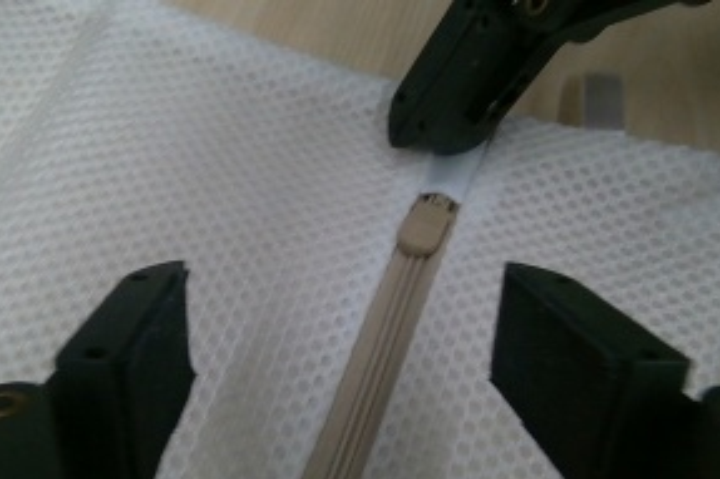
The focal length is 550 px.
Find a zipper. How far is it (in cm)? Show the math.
Position in the image: (365, 402)
Endpoints: (337, 393), (381, 410)
Apparent span = sqrt((381 - 337)**2 + (410 - 393)**2) = 47 px
Physical span ~ 1.1 cm
Depth = focal length * physical span / apparent span = 550 * 1.1 / 47 = 12.9 cm
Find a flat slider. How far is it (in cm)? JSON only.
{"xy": [425, 226], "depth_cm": 14.9}
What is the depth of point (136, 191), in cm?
14.7
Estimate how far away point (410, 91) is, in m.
0.142
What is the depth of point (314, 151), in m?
0.156
